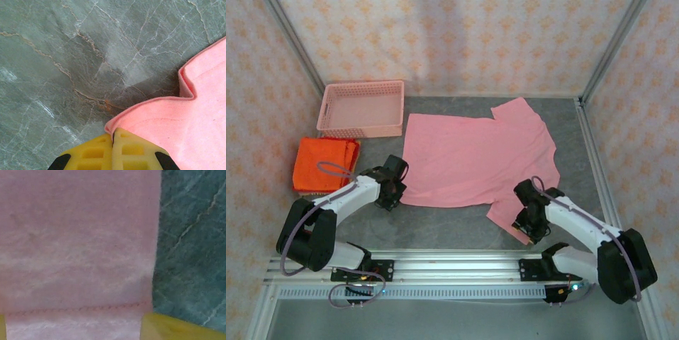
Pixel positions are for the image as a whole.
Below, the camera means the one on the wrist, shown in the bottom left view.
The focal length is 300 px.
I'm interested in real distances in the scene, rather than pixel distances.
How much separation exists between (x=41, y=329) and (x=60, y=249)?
0.113 feet

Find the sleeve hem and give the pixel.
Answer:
(77, 328)

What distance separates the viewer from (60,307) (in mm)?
102

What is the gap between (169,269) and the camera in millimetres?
98

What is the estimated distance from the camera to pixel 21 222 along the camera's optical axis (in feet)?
0.263

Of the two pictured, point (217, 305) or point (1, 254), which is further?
point (217, 305)

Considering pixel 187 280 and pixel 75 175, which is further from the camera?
pixel 187 280

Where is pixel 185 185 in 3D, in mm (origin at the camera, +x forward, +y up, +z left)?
(80, 18, -19)

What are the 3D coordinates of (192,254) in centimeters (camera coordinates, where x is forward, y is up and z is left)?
(9.6, 0.1, -2.4)

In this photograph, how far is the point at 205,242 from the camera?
0.306 ft

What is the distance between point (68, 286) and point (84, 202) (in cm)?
3.1

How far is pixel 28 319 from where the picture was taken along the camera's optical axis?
103 millimetres

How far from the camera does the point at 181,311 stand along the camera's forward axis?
0.111 m

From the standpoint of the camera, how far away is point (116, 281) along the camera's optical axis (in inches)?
3.85

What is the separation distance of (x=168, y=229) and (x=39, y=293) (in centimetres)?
4.5

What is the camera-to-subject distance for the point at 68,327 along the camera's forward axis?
4.22 inches

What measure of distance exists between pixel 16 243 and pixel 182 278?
2.10 inches
